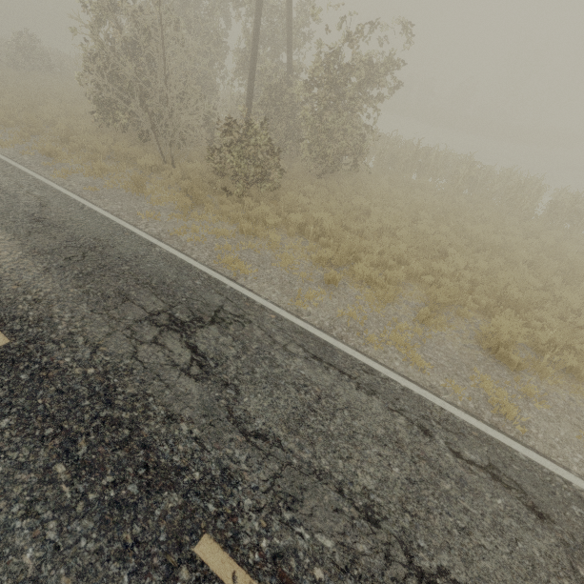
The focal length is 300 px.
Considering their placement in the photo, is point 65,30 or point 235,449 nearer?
point 235,449

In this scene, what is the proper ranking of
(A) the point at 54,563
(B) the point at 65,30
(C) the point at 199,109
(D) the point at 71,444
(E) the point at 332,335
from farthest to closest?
(B) the point at 65,30, (C) the point at 199,109, (E) the point at 332,335, (D) the point at 71,444, (A) the point at 54,563

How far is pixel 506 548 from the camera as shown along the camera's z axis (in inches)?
141

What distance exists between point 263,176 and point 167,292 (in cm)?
594

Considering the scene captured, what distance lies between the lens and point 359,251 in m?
9.60

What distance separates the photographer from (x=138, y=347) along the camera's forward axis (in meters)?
4.93

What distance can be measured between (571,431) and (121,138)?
57.0ft

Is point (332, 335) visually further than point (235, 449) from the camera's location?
Yes

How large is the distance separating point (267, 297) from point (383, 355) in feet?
8.92

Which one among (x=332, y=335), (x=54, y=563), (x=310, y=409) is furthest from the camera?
(x=332, y=335)

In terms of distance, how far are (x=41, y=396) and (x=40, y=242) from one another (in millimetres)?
4277

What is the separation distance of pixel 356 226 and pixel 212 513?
8839 millimetres

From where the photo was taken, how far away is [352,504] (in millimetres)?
3649

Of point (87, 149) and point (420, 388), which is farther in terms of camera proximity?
point (87, 149)

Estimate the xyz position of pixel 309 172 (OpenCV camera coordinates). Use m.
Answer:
(0.80, -5.60, 14.39)

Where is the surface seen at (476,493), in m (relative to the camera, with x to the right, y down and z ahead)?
(2.43, 2.66, 4.02)

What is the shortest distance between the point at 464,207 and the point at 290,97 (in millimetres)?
8994

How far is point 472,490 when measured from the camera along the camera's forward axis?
405cm

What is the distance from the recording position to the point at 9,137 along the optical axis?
1205 centimetres

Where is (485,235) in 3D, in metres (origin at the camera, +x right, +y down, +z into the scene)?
(6.80, -1.97, 10.80)

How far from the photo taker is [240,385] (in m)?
4.69

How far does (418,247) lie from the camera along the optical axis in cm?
1035
